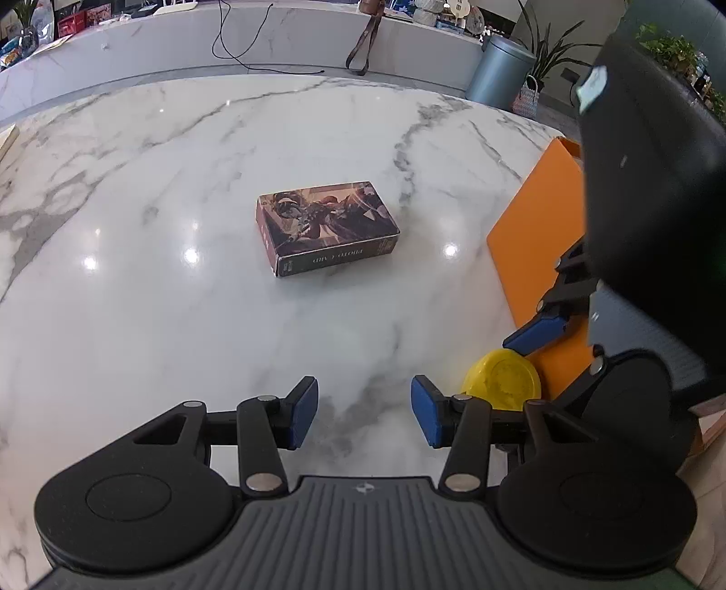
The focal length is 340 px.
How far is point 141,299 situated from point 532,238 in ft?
0.885

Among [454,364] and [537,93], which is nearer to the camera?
[454,364]

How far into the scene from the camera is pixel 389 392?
0.632ft

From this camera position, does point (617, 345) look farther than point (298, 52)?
No

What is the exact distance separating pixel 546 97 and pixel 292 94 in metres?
2.324

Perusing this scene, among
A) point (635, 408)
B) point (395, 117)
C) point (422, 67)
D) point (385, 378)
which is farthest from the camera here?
point (422, 67)

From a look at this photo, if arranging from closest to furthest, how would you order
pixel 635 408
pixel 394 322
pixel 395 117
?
1. pixel 635 408
2. pixel 394 322
3. pixel 395 117

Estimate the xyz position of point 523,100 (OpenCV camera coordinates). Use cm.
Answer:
(85.6, -108.9, 143.9)

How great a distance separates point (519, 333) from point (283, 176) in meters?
0.218

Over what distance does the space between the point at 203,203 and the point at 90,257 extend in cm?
10.0

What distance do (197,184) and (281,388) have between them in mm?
183

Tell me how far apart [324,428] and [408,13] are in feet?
6.157

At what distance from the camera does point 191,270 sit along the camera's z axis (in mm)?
203

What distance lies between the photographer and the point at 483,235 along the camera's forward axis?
0.931 feet

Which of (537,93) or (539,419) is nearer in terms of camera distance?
(539,419)

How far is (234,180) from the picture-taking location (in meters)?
0.252

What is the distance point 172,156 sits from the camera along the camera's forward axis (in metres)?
0.254

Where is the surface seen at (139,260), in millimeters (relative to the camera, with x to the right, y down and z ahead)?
(-157, -30, 197)

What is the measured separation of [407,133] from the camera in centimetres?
34.6

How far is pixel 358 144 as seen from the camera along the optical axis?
313 millimetres

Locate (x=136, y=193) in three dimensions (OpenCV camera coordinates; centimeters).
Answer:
(-19.0, -9.1, 22.5)

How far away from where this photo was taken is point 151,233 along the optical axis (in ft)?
0.688

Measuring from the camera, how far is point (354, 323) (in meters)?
0.211
